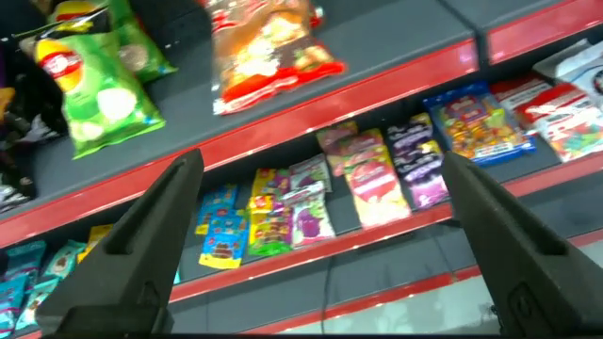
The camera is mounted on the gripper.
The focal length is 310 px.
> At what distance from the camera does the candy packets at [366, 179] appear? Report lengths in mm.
742 millimeters
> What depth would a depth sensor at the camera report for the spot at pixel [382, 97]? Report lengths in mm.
391 millimeters
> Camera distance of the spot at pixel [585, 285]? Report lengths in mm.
71 millimeters
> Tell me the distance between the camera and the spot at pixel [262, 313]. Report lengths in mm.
1064 millimeters
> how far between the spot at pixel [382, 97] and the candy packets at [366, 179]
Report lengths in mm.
370 millimeters
